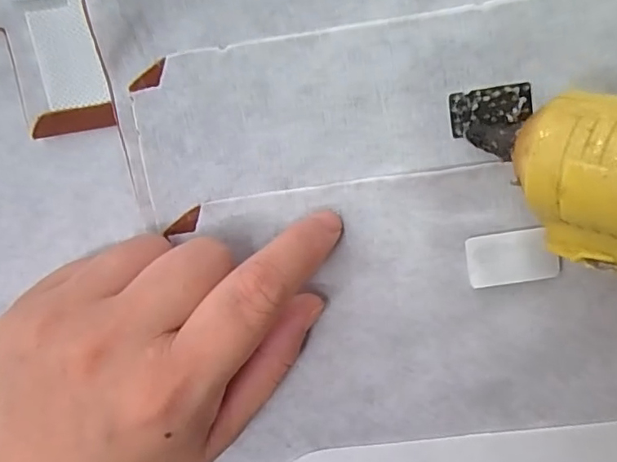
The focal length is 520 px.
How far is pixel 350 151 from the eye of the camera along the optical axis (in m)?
0.20

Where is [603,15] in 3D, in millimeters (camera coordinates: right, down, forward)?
(102, -75, 181)

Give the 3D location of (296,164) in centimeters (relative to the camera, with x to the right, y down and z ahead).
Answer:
(-0.4, -2.5, 19.5)

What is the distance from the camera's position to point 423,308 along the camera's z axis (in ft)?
0.65

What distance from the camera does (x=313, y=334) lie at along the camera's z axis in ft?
0.67

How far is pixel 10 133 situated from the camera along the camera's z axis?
0.633ft

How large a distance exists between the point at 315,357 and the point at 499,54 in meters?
0.13

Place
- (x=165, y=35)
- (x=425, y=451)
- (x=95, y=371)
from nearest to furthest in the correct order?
(x=95, y=371)
(x=165, y=35)
(x=425, y=451)

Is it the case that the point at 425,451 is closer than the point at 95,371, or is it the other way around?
the point at 95,371

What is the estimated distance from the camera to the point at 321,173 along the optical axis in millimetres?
196

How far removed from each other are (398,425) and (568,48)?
0.15 meters

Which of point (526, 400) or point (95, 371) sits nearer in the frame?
point (95, 371)

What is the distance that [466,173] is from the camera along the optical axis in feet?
0.63

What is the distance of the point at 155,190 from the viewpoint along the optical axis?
19.2 cm

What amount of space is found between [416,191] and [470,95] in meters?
0.04

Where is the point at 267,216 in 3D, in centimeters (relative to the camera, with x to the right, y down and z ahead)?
(-1.5, -0.6, 19.6)

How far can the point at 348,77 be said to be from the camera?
0.618 ft

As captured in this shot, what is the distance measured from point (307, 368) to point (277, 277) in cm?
5.6

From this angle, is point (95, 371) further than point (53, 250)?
No

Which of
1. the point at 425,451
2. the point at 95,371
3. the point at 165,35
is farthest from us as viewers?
the point at 425,451

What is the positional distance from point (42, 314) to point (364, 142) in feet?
0.41

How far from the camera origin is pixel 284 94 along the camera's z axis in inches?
7.44

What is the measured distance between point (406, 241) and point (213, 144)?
0.264 ft
